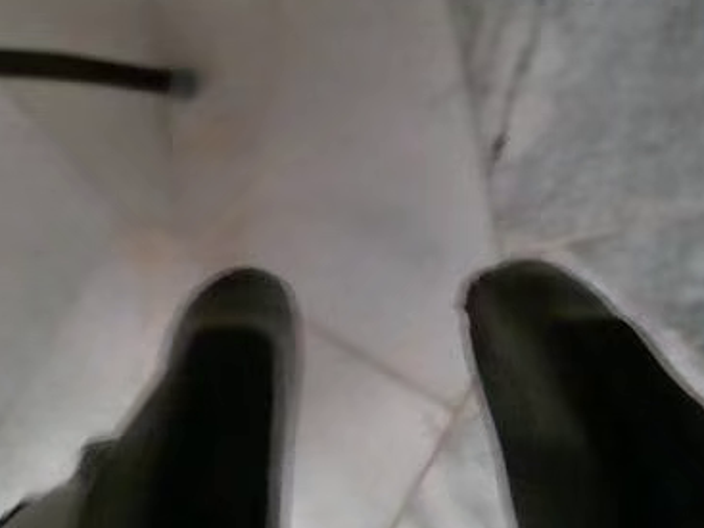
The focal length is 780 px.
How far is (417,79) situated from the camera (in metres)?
0.65

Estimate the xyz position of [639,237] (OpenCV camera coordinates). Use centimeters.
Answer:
(24.2, -2.4, 67.3)

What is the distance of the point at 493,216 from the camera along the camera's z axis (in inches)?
25.99

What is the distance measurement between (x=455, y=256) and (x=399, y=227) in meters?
0.05

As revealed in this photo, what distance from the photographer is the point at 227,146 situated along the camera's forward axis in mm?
636

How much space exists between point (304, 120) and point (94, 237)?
0.20 m

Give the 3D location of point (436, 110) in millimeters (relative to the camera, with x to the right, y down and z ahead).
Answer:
(71, -131, 655)

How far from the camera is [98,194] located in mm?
625

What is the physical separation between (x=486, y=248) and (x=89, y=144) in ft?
1.12

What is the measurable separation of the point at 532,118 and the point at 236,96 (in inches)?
9.89

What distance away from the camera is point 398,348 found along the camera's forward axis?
0.65 meters

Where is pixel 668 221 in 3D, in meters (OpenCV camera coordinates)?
(0.267, -0.037, 0.675)

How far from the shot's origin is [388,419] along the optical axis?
0.65 meters

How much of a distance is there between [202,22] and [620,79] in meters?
0.36

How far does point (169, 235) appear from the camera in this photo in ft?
2.07

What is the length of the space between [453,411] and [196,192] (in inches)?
10.99

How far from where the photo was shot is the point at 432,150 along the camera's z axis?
0.65 metres

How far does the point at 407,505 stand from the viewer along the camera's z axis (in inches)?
25.72
